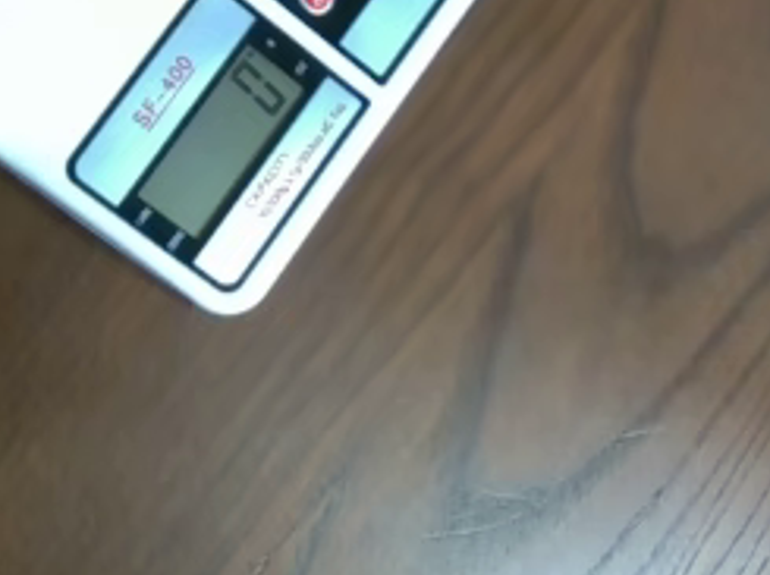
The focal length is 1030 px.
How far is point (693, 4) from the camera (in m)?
0.315
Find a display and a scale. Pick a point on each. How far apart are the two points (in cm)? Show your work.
Display: at (249, 105), depth ≈ 27.7 cm
Scale: at (174, 36), depth ≈ 27.1 cm
Gap across the image ≈ 2.6 cm
Depth gap = 27.7 - 27.1 = 0.6 cm
Distance = √(gap across the image² + depth gap²) = √(2.6² + 0.6²) = 2.7 cm
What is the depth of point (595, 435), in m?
0.305
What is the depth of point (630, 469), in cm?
30.5
